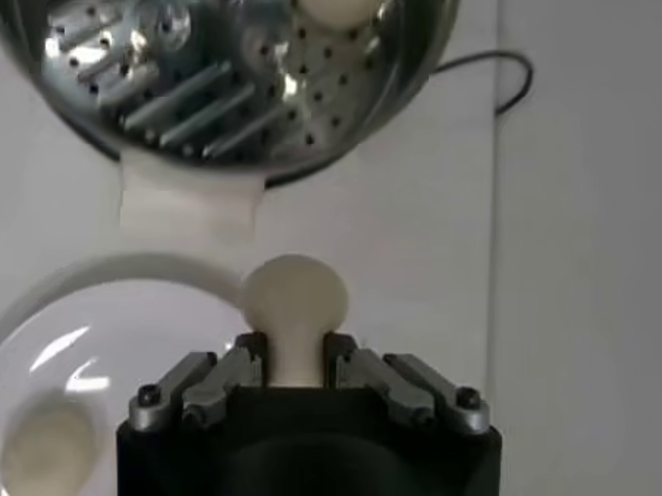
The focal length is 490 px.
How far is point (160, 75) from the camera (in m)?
0.338
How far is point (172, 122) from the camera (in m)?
0.337
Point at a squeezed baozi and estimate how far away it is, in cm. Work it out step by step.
Position in the image: (294, 303)
Edge pixels: (247, 320), (344, 320)
Apparent size = 344 − 247 = 97 px
True size ≈ 4.7 cm
Depth = focal length × true size ÷ apparent size = 490 × 4.7 ÷ 97 = 23.7 cm
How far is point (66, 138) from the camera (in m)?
0.465
